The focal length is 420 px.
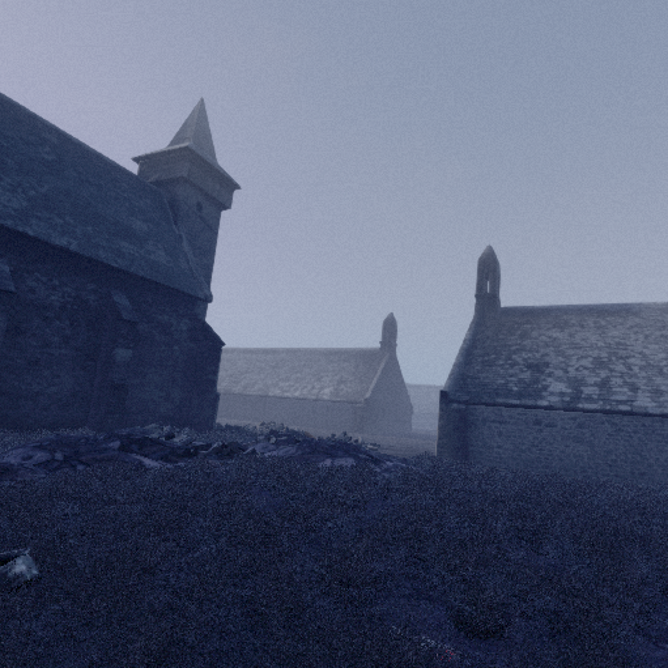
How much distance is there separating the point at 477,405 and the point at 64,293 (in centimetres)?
1767

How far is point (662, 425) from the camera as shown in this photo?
1562 cm

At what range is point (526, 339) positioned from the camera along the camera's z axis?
22108 mm

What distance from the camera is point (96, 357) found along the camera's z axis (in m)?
17.2

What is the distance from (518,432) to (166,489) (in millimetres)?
15658

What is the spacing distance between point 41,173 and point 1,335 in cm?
750

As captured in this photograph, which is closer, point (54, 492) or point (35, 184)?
point (54, 492)

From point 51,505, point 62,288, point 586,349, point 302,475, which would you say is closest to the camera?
point 51,505

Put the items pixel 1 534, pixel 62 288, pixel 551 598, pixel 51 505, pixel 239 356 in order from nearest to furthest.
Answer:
pixel 551 598
pixel 1 534
pixel 51 505
pixel 62 288
pixel 239 356

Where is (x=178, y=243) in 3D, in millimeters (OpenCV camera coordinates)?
(-8190, -4732, 22975)

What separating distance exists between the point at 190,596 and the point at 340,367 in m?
42.1

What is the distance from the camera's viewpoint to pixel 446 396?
19.5 meters

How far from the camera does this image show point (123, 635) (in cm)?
266

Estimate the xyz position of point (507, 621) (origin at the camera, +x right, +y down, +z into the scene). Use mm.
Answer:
(1491, 2461, 3400)

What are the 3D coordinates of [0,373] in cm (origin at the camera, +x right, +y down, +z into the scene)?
(-1091, 134, 1439)

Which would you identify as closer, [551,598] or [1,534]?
[551,598]

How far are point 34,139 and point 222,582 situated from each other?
825 inches

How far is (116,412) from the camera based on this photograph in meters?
16.5

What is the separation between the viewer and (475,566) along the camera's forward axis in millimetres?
4604

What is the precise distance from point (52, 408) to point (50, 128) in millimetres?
12378

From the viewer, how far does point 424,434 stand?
4743 cm

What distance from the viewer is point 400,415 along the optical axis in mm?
47119

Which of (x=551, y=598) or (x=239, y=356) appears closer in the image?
(x=551, y=598)
